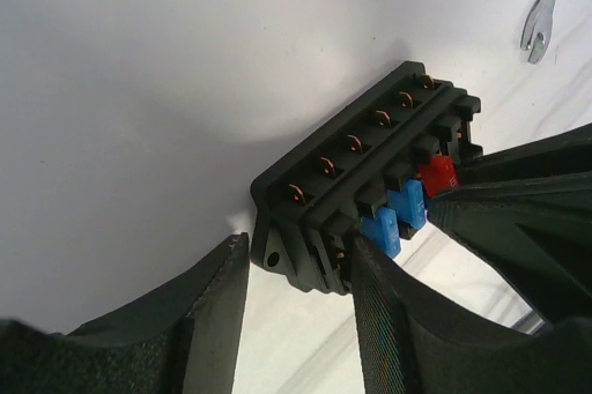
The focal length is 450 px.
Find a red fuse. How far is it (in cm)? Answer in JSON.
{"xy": [438, 176], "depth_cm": 15.6}
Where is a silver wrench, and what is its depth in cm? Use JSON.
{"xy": [538, 27], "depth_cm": 26.2}
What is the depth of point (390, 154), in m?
0.15
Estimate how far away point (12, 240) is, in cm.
10.1
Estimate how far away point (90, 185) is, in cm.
11.0
